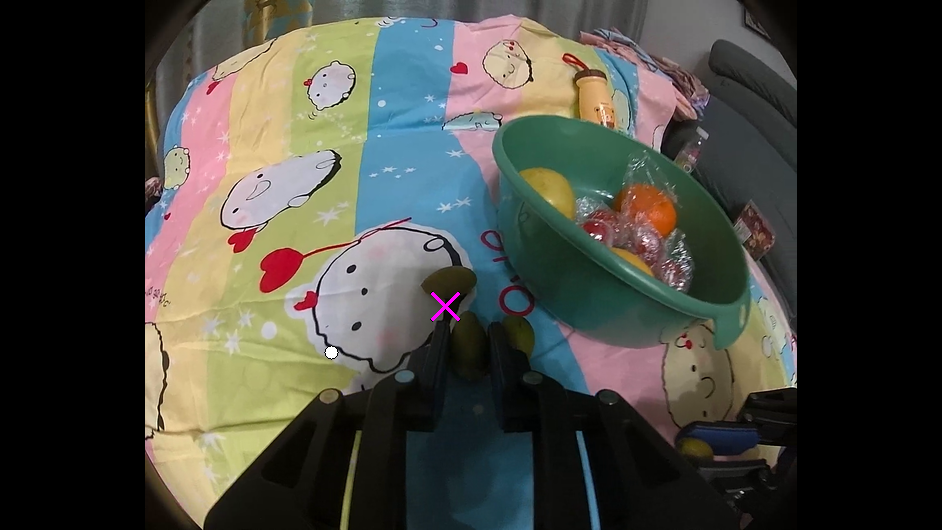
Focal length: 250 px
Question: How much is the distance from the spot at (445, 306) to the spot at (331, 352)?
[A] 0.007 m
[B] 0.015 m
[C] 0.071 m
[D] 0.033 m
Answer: C

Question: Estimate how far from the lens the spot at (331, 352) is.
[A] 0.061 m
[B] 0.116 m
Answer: B

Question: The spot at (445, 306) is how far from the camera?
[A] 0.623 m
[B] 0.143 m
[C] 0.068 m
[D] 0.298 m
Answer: B

